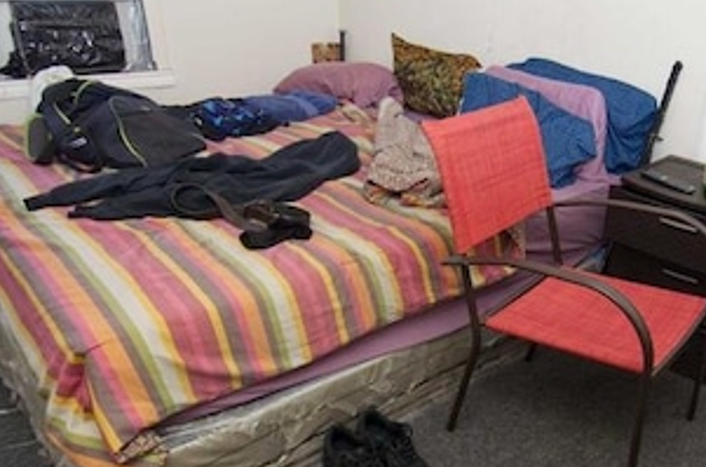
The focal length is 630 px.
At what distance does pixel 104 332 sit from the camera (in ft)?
4.80

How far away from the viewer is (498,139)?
1.77 meters

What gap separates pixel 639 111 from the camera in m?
2.35

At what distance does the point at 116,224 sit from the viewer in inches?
79.4

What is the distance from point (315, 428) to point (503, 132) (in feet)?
3.26

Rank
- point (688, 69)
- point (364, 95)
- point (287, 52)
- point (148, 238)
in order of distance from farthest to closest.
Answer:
point (287, 52) → point (364, 95) → point (688, 69) → point (148, 238)

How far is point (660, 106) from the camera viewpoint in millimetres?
2353

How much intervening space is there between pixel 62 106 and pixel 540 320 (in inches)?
80.9

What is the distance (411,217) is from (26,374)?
3.72 feet

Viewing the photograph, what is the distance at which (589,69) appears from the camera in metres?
2.62

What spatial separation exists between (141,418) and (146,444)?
0.07m

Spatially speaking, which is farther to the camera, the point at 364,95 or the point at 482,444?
the point at 364,95

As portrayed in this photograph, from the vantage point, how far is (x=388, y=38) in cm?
365

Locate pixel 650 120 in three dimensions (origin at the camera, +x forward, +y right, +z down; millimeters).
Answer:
(2360, 1185, -446)

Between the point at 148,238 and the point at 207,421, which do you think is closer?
the point at 207,421

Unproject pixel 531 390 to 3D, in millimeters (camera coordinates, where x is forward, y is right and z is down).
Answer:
(2102, 622, 539)

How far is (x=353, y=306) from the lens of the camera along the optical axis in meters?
1.75

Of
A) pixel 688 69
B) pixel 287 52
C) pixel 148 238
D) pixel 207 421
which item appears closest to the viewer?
pixel 207 421

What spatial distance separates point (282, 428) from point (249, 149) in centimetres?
132

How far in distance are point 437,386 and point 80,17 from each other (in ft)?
8.35

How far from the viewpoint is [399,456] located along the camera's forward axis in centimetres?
176

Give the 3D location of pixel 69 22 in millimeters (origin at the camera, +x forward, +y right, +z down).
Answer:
(3324, -1329, -1019)

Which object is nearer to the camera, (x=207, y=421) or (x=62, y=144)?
(x=207, y=421)
